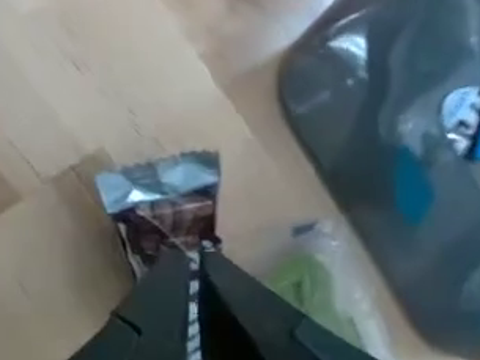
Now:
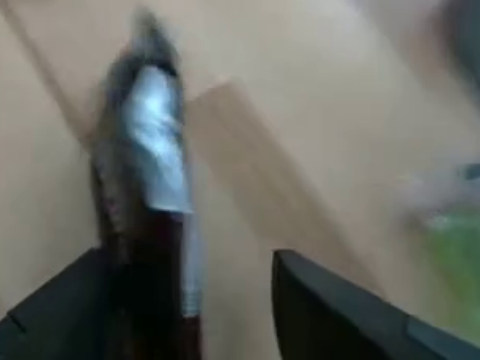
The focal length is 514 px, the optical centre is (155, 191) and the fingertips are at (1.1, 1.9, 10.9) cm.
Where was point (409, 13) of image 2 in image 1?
[254, 72]
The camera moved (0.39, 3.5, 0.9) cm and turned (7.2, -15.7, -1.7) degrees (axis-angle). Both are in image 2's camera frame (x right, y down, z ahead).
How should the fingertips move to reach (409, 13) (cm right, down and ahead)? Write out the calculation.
Same point in image 1: (254, 72)
Lens distortion: small
Without the rotation = (254, 72) rotated by (-7.2, 15.7, 1.7) degrees = (411, 136)
Disparity in y = 136 − 13 = 123 px
Pixels from centre = 136 − 191 = -55 px
Depth = (focal length × move down − pixels from centre × move ahead) / disparity = (514 × 3.5 − (-55) × 0.9) / 123 = (1799 − (-49.5)) / 123 = 1848.5 / 123 = 15.0 cm
Right of the camera = (x − centre x) × depth / focal length = (409 − 155) × 15.0 / 514 = 7.4 cm
Down from the camera = (y − centre y) × depth / focal length = (13 − 191) × 15.0 / 514 = -5.2 cm
From the fingertips = (right, down, depth) − fingertips = (7.4, -5.2, 15.0) − (1.1, 1.9, 10.9) = (6.3, -7.1, 4.1) cm
Between the fingers? no
